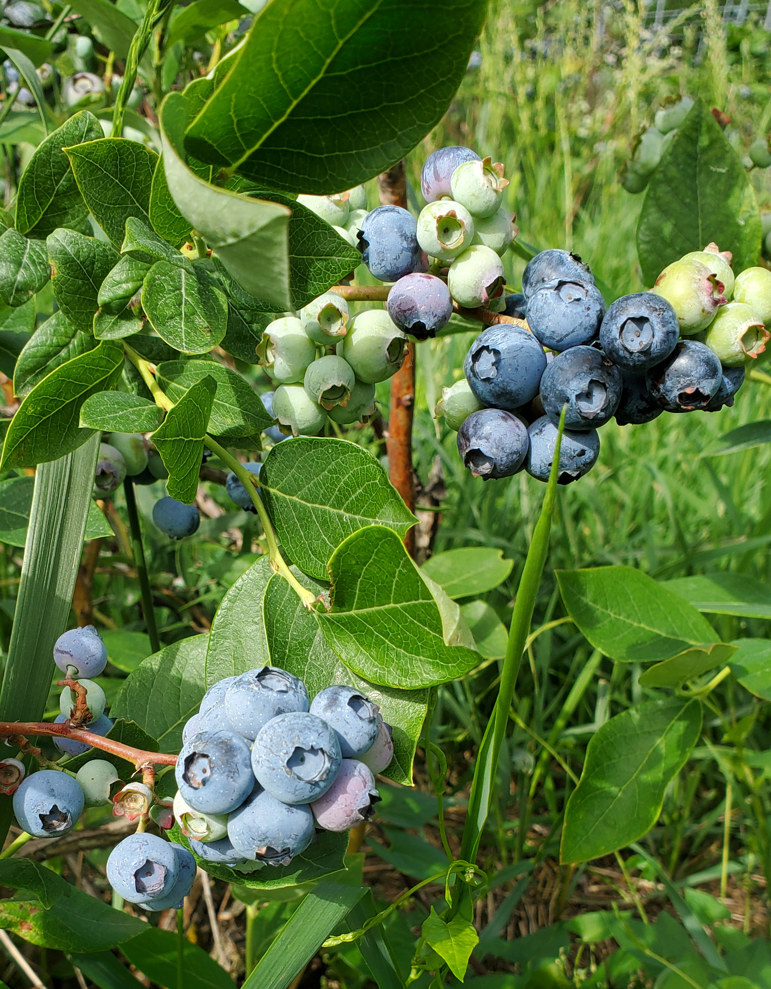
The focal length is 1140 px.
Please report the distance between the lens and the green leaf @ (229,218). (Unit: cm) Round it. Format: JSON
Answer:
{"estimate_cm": 16}
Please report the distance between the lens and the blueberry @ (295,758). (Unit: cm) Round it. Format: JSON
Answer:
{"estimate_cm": 18}
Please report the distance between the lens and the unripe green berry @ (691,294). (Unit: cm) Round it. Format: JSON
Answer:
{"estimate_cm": 22}
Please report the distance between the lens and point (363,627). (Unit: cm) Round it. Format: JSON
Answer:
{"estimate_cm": 21}
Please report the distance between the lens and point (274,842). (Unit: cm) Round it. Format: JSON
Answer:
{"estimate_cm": 19}
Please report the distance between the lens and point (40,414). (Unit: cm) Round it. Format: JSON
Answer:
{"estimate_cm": 22}
